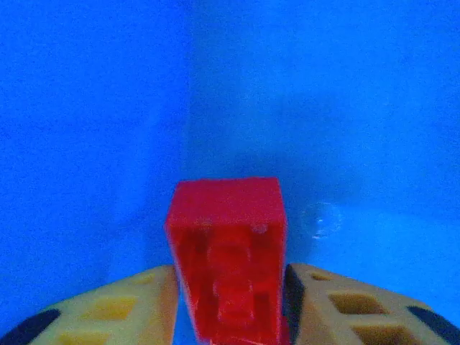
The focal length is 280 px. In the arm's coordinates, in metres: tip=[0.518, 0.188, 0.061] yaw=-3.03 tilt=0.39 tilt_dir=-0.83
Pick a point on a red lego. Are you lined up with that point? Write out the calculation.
Red lego: at (228, 251)
Where the gripper would land: (231, 279)
Error right in the picture ≈ 0.003 m
Error up in the picture ≈ 0.017 m
Picture right, in the arm's axes = (cos(yaw), sin(yaw)) = (cos(-3.03), sin(-3.03)) = (-0.994, -0.111)
Picture up, in the arm's axes = (-sin(yaw), cos(yaw)) = (0.111, -0.994)
Move = error right · picture right + error up · picture up = 0.003 · (-0.994, -0.111) + 0.017 · (0.111, -0.994) = (-0.001, -0.017) m
Target = tip + move = (0.518, 0.188) + (-0.001, -0.017) = (0.517, 0.171) m
Length of the move = √((-0.001)² + (-0.017)²) = 0.017 m
Lined up (within 0.02 m)? 0.017 < 0.02, so yes
